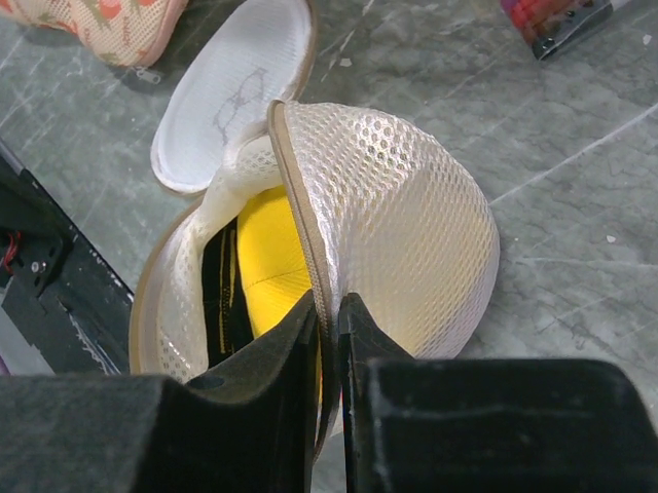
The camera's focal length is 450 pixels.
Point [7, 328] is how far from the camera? 0.465m
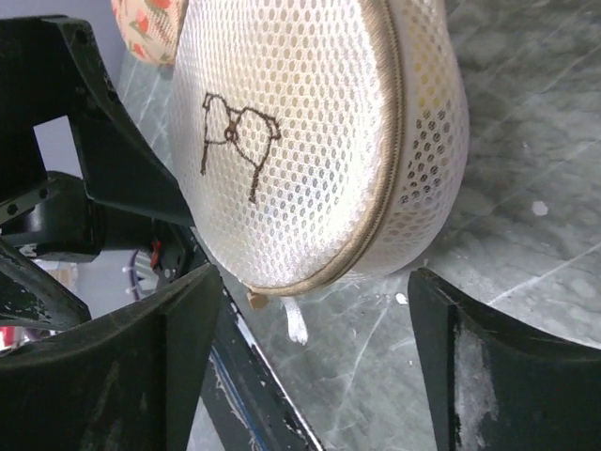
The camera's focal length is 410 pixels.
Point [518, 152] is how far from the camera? 0.191m
